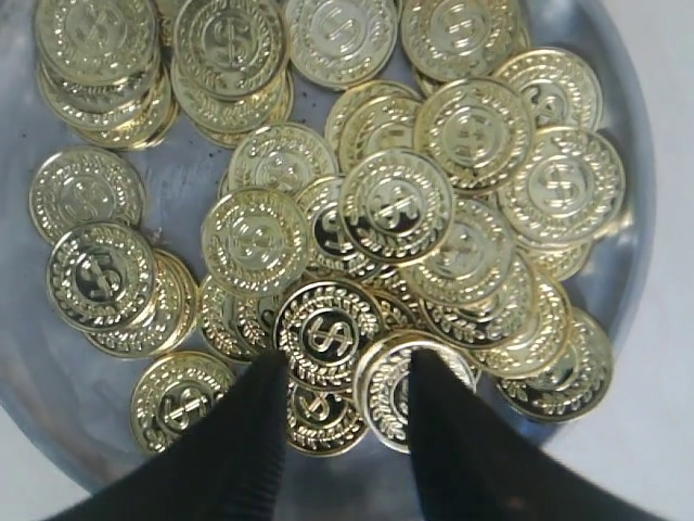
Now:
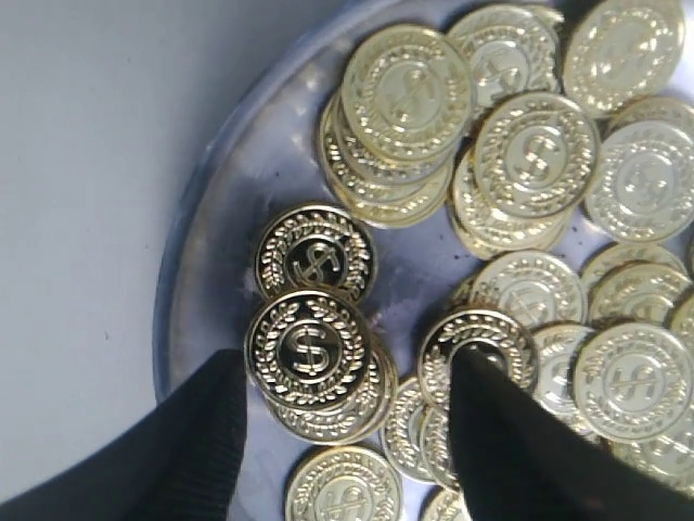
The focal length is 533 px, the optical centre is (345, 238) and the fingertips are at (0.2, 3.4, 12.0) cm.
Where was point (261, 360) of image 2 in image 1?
[62, 298]
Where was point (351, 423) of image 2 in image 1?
[163, 329]
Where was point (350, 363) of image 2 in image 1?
[138, 277]
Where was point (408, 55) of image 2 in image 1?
out of view
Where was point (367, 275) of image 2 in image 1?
[134, 196]
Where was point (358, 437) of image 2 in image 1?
[177, 341]
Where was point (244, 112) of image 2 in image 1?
out of view
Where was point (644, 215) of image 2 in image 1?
[350, 55]
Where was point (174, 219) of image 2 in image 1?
out of view
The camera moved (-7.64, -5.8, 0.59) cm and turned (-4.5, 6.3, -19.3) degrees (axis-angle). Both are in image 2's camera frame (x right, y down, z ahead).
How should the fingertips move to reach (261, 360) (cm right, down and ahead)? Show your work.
Same point in image 1: (62, 298)
Lens distortion: small
With the camera's turn undone = (62, 298) rotated by (4.5, -6.3, 19.3) degrees = (-15, 146)
Disparity in x = -15 - 261 = -276 px
Pixels from centre = -15 - 345 = -360 px
Depth = (focal length · move right - pixels from centre · move ahead) / disparity = (533 · (-7.64) - (-360) · 0.59) / (-276) = (-4072.12 - (-212.4)) / (-276) = -3859.72 / (-276) = 14.0 cm
Right of the camera = (x - centre x) · depth / focal length = (261 - 345) · 14.0 / 533 = -2.2 cm
Down from the camera = (y - centre y) · depth / focal length = (360 - 238) · 14.0 / 533 = 3.2 cm
From the fingertips = (right, down, depth) - fingertips = (-2.2, 3.2, 14.0) - (0.2, 3.4, 12.0) = (-2.4, -0.2, 2.0) cm
Between the fingers? no
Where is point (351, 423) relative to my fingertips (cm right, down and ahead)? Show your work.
Same point in image 1: (163, 329)
Lens distortion: small
With the camera's turn undone = (163, 329) rotated by (4.5, -6.3, 19.3) degrees = (83, 213)
Disparity in x = 83 - 351 = -268 px
Pixels from centre = 83 - 345 = -262 px
Depth = (focal length · move right - pixels from centre · move ahead) / disparity = (533 · (-7.64) - (-262) · 0.59) / (-268) = (-4072.12 - (-154.58)) / (-268) = -3917.54 / (-268) = 14.6 cm
Right of the camera = (x - centre x) · depth / focal length = (351 - 345) · 14.6 / 533 = 0.2 cm
Down from the camera = (y - centre y) · depth / focal length = (423 - 238) · 14.6 / 533 = 5.1 cm
From the fingertips = (right, down, depth) - fingertips = (0.2, 5.1, 14.6) - (0.2, 3.4, 12.0) = (0.0, 1.7, 2.6) cm
Between the fingers? no
